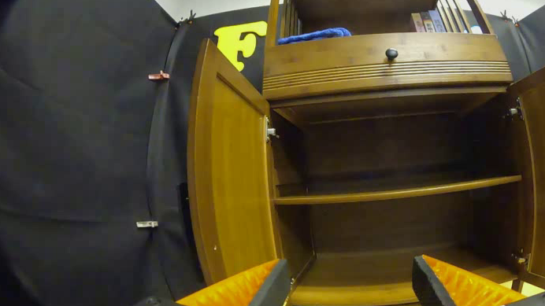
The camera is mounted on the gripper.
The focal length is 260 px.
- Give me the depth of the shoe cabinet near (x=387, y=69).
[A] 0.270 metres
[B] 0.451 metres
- [B]
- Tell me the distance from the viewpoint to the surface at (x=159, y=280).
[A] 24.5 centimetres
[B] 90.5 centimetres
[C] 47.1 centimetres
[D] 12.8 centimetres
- [B]
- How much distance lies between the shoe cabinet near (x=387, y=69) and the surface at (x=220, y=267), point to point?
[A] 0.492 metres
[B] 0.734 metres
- [A]
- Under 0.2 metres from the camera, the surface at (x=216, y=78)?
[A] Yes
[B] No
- [B]
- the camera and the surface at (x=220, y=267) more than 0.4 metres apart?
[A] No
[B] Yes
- [A]
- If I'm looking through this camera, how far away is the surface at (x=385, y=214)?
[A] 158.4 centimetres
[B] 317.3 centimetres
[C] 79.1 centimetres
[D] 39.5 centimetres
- [C]
